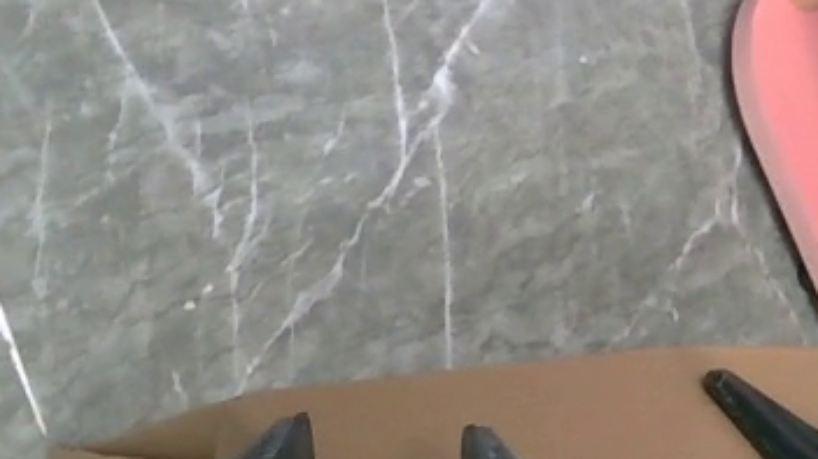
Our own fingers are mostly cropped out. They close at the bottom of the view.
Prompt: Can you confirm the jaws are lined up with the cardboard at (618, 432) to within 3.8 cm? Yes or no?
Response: No

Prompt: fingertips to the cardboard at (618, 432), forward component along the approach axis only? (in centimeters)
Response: 3.0

